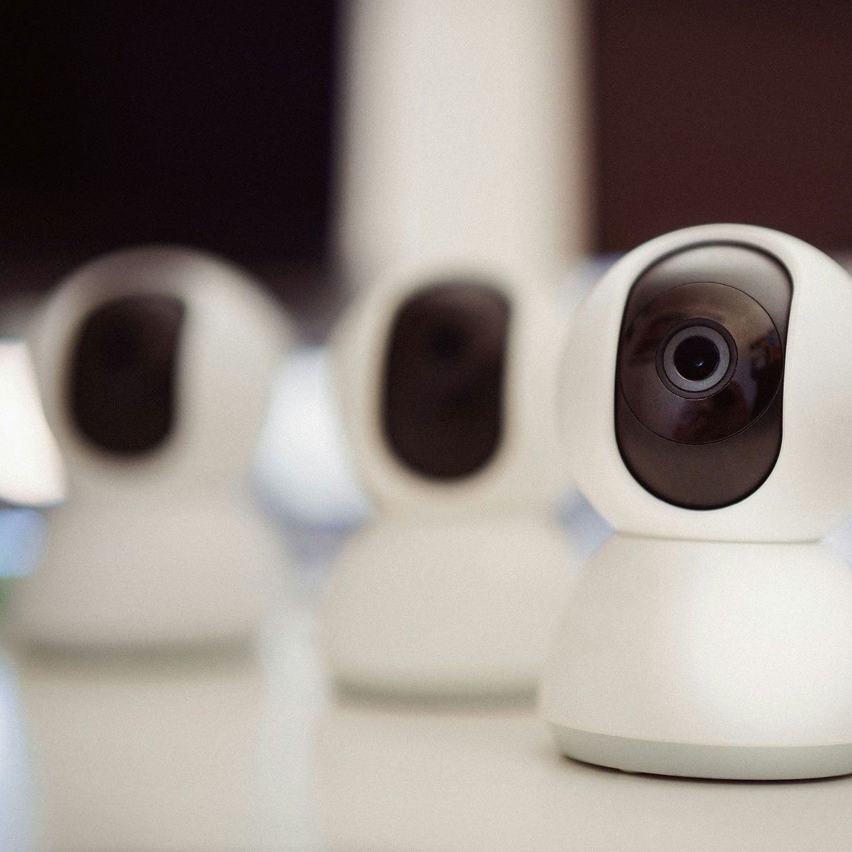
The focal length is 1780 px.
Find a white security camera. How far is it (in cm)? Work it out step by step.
Pixel: (720, 512)
Endpoints: (717, 777), (728, 225)
Size in the image = √((728 - 717)² + (777 - 225)²) = 552 px
True size ≈ 12.0 cm
Depth = focal length × true size / size in the image = 1780 × 12.0 / 552 = 38.7 cm
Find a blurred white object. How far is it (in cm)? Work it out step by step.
Pixel: (462, 525)
Endpoints: (443, 693), (458, 272)
Size in the image = √((458 - 443)² + (693 - 272)²) = 421 px
True size ≈ 11.3 cm
Depth = focal length × true size / size in the image = 1780 × 11.3 / 421 = 47.8 cm
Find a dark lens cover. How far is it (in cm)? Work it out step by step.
Pixel: (445, 378)
Endpoints: (432, 478), (461, 281)
Size in the image = √((461 - 432)² + (478 - 281)²) = 199 px
True size ≈ 5.3 cm
Depth = focal length × true size / size in the image = 1780 × 5.3 / 199 = 47.4 cm
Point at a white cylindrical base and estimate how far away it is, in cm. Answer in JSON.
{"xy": [719, 663], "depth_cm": 37.9}
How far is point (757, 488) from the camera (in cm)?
38.5
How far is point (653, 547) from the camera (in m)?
0.396
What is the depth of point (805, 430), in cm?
38.3
